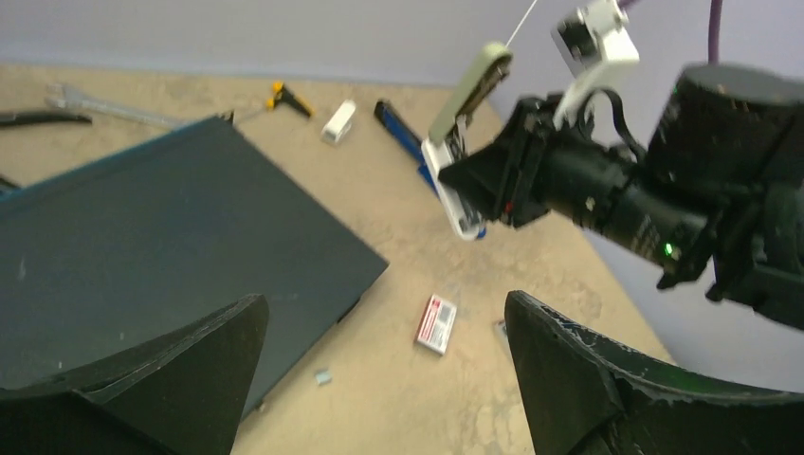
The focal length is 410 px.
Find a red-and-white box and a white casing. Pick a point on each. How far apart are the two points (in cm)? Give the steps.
Red-and-white box: pixel (436, 322), depth ≈ 50.0 cm
White casing: pixel (436, 152), depth ≈ 39.0 cm
Offset in the image plane ≈ 18.8 cm
Depth offset = 50.0 − 39.0 = 11.0 cm
Total distance = √(offset in the image plane² + depth offset²) = √(18.8² + 11.0²) = 21.8 cm
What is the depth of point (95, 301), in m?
0.34
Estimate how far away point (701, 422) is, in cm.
5.1
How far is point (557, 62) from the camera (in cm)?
79.0
